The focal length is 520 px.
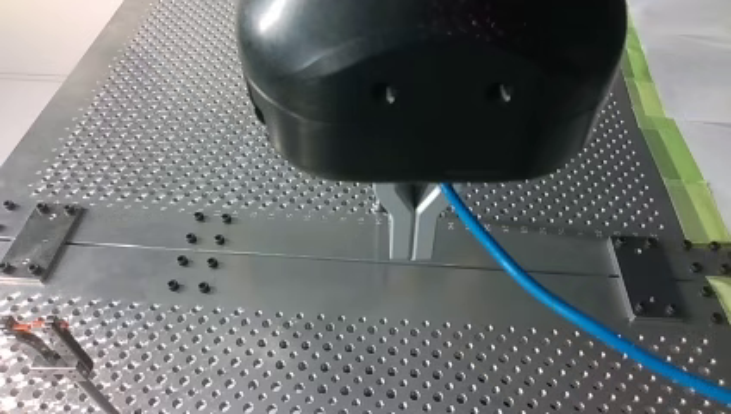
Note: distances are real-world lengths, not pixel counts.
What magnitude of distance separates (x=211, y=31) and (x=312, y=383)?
0.606 meters

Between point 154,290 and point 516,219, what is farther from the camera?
point 516,219

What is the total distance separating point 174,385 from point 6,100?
1.789 metres

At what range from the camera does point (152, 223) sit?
1.876ft

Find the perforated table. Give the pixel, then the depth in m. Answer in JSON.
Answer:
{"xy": [173, 130], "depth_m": 0.672}

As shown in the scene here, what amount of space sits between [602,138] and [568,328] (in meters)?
0.294

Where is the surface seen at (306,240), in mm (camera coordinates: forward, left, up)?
(559, 70, -18)

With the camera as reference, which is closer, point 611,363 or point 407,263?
point 611,363

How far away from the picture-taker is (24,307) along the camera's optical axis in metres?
0.502

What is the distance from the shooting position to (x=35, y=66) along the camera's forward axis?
5.899 ft

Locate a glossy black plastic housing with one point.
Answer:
(431, 78)

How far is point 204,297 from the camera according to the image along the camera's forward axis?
1.681ft

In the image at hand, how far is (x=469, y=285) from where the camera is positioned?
0.526 meters

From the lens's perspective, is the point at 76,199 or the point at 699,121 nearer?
the point at 76,199

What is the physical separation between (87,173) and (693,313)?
2.201 feet

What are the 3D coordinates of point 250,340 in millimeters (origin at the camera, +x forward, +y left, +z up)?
(483, 111, -108)

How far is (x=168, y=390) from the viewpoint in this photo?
17.84 inches

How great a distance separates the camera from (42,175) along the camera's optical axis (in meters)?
0.615

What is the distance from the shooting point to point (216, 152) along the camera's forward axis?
646 mm
